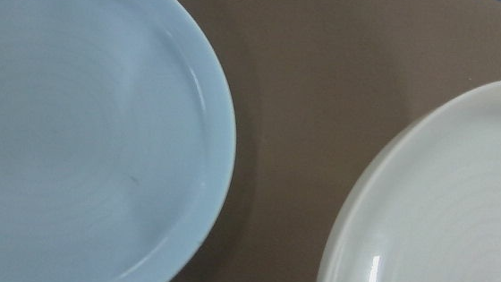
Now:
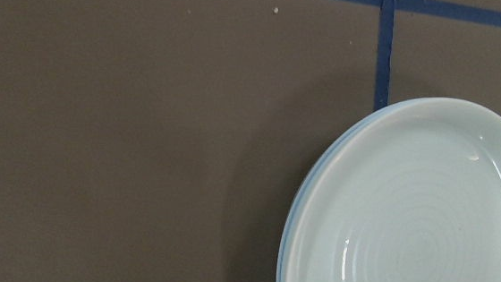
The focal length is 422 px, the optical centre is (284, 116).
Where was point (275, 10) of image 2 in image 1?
out of view
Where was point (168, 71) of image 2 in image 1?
out of view
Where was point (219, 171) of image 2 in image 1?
out of view
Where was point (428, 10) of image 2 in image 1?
out of view
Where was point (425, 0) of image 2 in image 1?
out of view
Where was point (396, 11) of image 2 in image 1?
out of view
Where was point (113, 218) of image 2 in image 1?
out of view
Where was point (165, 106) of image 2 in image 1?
out of view
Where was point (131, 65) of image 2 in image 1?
out of view
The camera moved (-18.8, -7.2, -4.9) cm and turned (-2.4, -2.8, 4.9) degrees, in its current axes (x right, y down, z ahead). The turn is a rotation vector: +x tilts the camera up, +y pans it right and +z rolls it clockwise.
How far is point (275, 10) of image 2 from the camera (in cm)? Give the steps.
Same point in image 1: out of view, so can't triangulate
Depth ≈ 22.7 cm
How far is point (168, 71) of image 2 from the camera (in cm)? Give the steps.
Same point in image 1: out of view, so can't triangulate
Depth ≈ 20.9 cm
